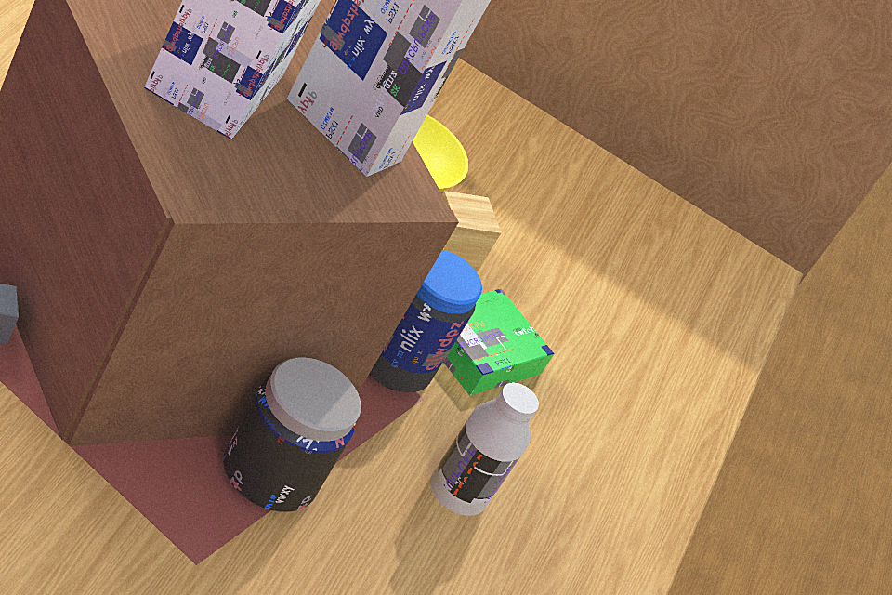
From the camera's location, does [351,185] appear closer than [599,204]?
Yes

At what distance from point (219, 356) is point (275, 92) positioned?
19.3cm

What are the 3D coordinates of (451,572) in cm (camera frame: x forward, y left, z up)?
(161.6, -0.4, -20.5)

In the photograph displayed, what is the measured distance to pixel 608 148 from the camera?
7.101ft

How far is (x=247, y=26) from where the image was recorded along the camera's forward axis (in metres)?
1.434

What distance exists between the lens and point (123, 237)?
145.6 cm

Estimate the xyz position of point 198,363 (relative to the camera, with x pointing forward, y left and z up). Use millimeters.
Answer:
(1531, 176, -46)

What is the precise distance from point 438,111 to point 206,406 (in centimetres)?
54.4

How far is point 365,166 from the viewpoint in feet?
4.989

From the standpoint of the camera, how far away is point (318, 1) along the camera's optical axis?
59.58 inches

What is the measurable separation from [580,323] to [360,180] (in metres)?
0.429

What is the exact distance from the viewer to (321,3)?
1652mm

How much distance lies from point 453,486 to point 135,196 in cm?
36.6

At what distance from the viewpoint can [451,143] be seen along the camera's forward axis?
1954 millimetres

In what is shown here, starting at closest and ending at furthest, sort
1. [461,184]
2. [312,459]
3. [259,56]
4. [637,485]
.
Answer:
[259,56], [312,459], [637,485], [461,184]

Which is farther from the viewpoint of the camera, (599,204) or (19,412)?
(599,204)

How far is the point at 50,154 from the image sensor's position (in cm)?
154.7
